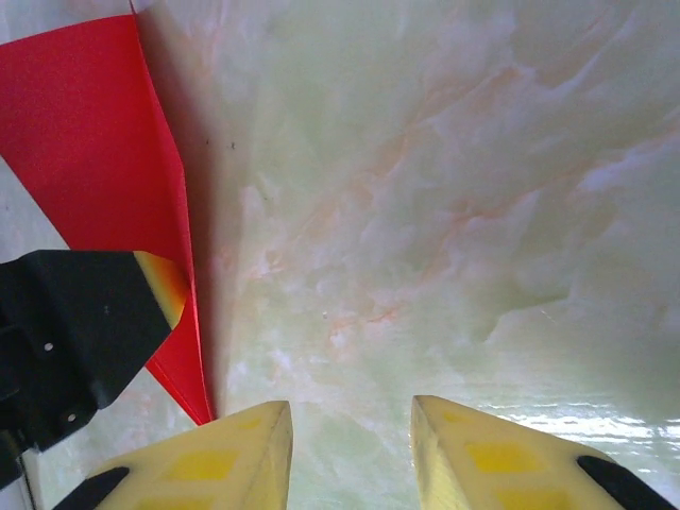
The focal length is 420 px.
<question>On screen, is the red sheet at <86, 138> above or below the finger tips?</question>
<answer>The red sheet at <86, 138> appears above the finger tips in the image.</answer>
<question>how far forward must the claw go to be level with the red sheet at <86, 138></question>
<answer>About 122mm.</answer>
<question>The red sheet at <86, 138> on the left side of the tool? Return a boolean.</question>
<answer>true</answer>
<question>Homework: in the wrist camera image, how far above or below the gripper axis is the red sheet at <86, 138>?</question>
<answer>Around 42mm up, I think.</answer>
